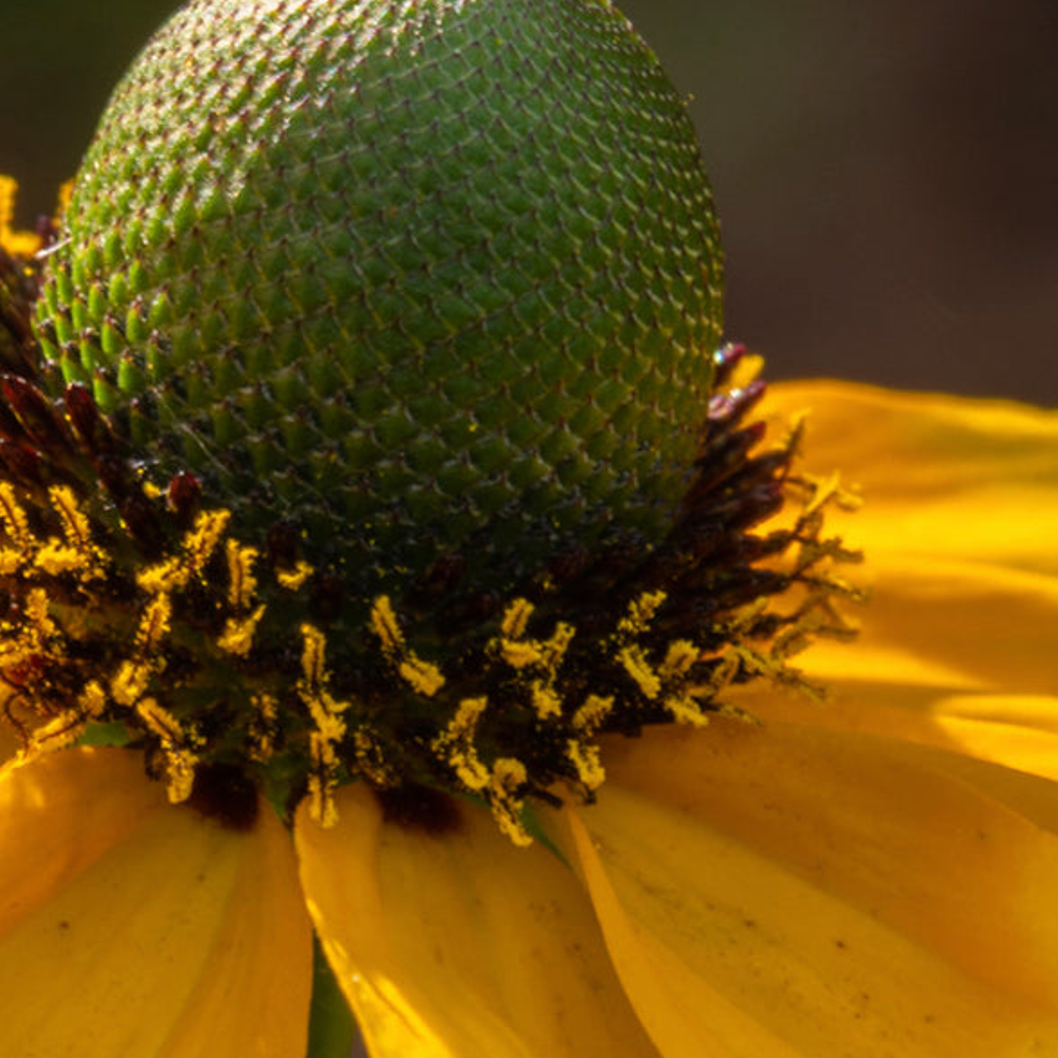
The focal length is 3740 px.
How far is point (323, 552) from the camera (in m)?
0.097
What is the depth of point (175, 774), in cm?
9.4
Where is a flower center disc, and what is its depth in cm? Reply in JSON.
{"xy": [350, 399], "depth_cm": 9.6}
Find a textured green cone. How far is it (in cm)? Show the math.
Position in the image: (402, 253)
Edges: (136, 65), (689, 462)
Apparent size = √((689 − 136)² + (462 − 65)²) = 681 px
Actual size ≈ 1.8 cm
Depth = focal length × actual size / apparent size = 3740 × 1.8 / 681 = 9.9 cm
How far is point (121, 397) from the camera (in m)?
0.098
